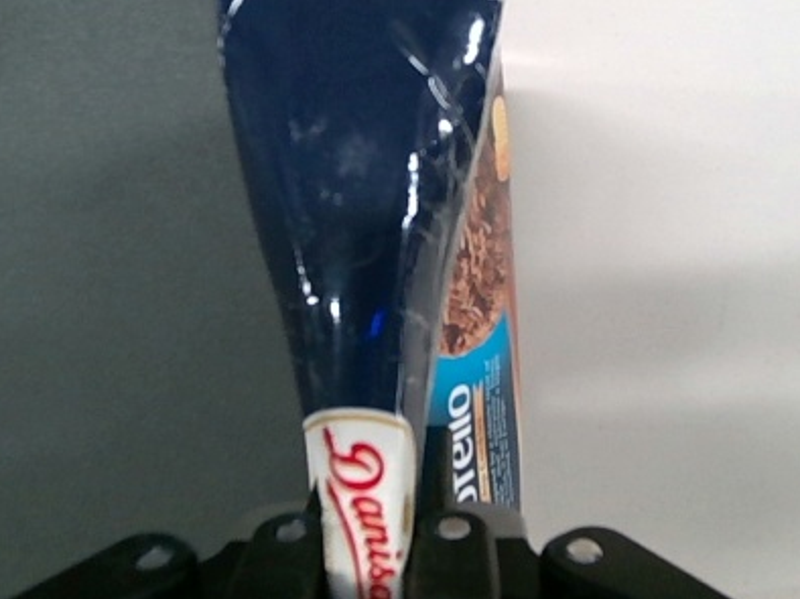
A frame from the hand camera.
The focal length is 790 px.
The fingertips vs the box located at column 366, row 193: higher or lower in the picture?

In the picture, the fingertips appear lower than the box located at column 366, row 193.

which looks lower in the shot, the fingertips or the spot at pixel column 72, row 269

The fingertips are lower in the shot.

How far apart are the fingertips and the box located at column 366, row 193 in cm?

Distance from the fingertips to the box located at column 366, row 193: 8.0 centimeters.

